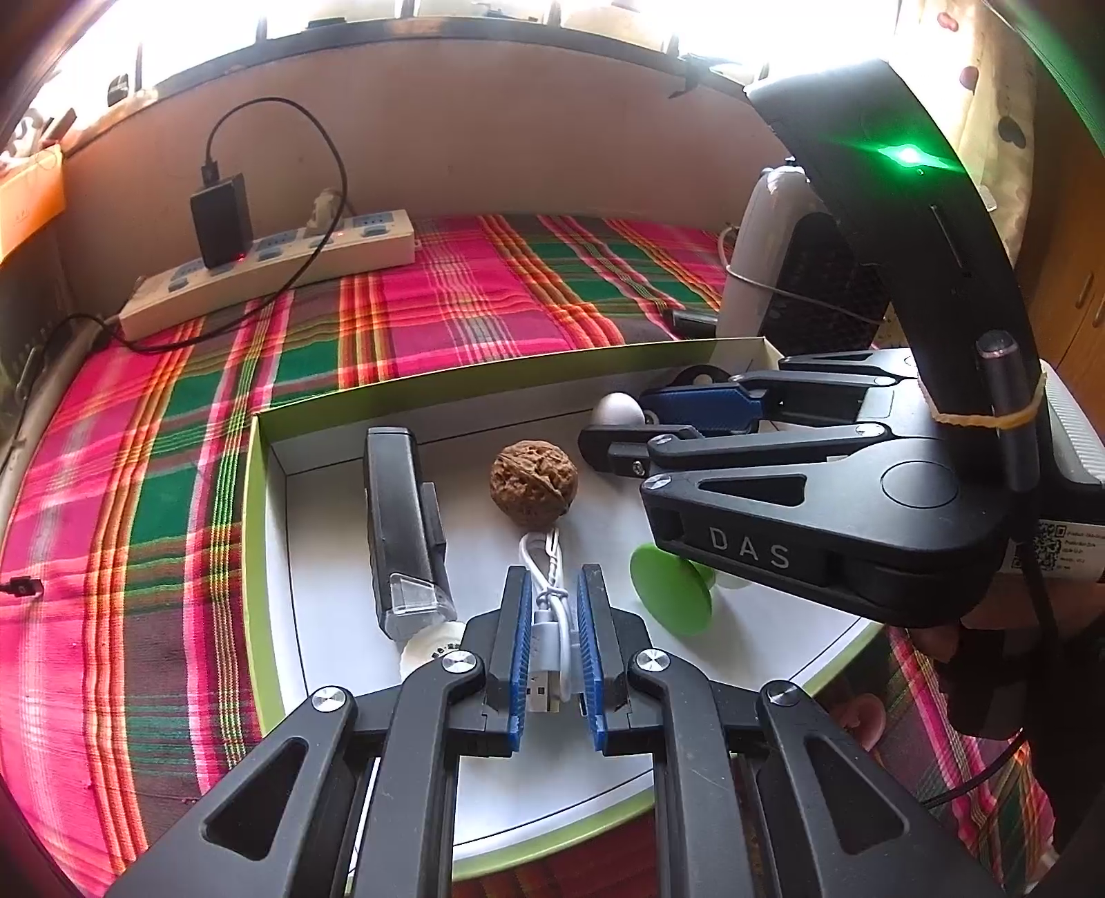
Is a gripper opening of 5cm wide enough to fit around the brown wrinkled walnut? Yes
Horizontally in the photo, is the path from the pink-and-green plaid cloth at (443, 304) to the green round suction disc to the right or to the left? right
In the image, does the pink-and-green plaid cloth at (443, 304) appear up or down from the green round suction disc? up
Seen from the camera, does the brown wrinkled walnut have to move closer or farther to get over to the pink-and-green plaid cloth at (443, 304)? farther
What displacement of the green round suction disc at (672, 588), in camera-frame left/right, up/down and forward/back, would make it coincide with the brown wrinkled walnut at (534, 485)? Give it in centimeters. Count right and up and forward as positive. [-4.2, 3.0, 1.5]
